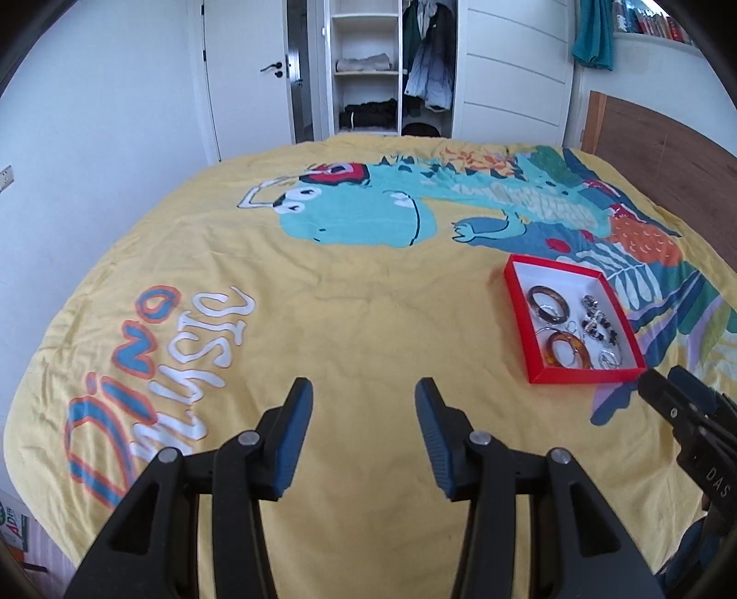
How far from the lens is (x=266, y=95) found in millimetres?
1358

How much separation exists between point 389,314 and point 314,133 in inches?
75.88

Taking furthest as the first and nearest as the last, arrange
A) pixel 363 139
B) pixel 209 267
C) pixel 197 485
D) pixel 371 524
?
pixel 363 139 → pixel 209 267 → pixel 371 524 → pixel 197 485

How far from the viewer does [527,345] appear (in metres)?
0.310

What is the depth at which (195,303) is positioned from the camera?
1.232ft

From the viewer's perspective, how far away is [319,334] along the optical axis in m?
0.351

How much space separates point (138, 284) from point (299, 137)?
1641 millimetres

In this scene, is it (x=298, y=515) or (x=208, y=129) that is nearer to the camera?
(x=298, y=515)

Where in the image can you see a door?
(248, 73)

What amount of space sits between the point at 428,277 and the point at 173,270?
1.477 feet

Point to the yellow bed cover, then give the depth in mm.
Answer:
(369,295), 394 mm

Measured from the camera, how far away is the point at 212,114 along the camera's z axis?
1603mm

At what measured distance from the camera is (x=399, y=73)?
43.76 inches

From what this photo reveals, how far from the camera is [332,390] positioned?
0.295 metres

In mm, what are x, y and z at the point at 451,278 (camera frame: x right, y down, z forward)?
(131, -48, 412)

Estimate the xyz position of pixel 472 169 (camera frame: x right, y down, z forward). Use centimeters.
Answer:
(34.3, -44.7, 77.5)

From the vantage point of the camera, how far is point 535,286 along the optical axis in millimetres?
385

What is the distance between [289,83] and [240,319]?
1710 mm

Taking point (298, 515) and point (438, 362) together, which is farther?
point (438, 362)
